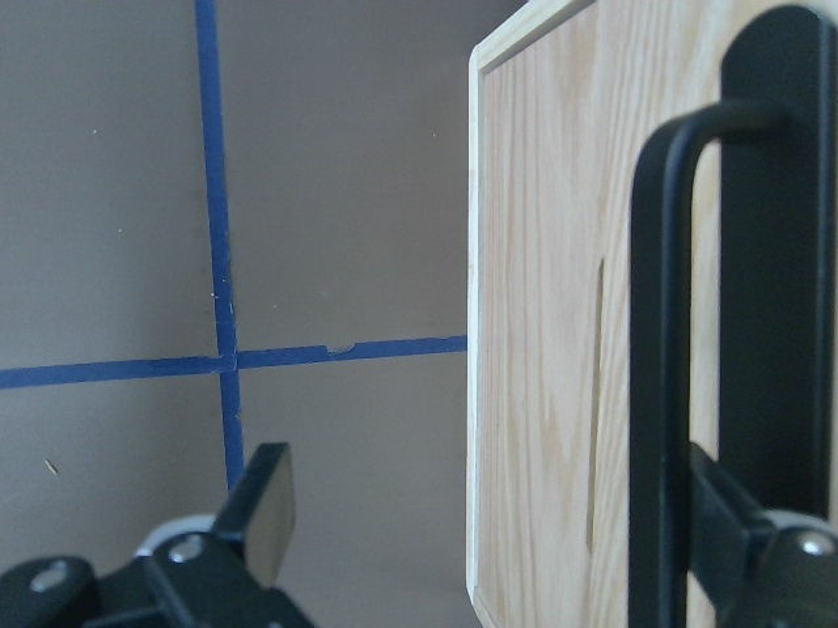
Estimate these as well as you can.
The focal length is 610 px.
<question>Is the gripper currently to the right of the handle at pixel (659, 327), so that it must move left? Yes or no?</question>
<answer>no</answer>
